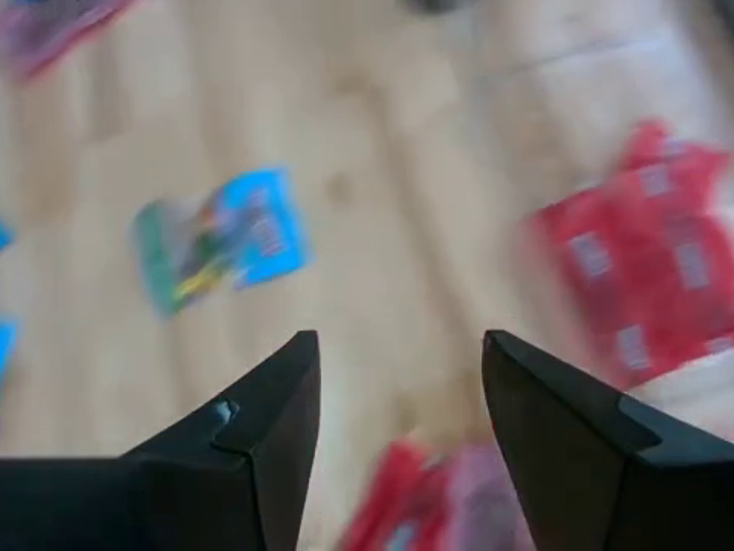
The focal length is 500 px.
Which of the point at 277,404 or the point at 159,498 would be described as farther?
the point at 277,404

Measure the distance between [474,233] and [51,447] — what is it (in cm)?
28.0

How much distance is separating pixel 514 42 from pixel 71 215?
320 mm

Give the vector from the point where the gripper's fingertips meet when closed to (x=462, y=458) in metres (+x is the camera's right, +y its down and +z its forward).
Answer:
(0.041, 0.081, 0.160)

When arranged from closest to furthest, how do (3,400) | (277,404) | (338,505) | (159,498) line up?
(159,498)
(277,404)
(338,505)
(3,400)

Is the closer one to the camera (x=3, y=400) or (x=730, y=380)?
(x=730, y=380)

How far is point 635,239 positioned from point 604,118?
8.8 centimetres

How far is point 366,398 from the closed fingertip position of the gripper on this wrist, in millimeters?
182

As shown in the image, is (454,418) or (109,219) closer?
(454,418)

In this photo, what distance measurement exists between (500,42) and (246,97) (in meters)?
0.178

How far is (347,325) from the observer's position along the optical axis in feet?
0.969

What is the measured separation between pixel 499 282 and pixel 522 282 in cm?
1.3

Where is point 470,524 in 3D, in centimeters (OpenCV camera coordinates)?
(5.4, 12.9, 25.8)

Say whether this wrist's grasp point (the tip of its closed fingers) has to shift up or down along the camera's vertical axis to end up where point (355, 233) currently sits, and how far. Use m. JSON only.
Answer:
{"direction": "up", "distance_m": 0.044}

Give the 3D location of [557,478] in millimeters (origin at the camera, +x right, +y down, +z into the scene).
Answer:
(29, 31, 77)

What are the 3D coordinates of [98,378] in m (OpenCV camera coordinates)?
(-0.161, 0.062, 0.298)

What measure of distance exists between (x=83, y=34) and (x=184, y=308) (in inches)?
9.06

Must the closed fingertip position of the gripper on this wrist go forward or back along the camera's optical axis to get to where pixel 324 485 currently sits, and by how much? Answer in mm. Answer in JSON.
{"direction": "forward", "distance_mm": 163}

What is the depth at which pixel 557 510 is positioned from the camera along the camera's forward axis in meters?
0.076

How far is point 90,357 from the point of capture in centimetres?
30.1

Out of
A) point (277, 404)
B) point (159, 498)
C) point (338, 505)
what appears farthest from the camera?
point (338, 505)

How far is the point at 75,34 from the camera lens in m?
0.364

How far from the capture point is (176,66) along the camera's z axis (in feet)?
1.161

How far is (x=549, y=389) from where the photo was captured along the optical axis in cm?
7.8

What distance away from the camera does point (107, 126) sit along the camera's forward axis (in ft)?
1.131

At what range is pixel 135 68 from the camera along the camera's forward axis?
1.169 feet

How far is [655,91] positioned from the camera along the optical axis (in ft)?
1.052
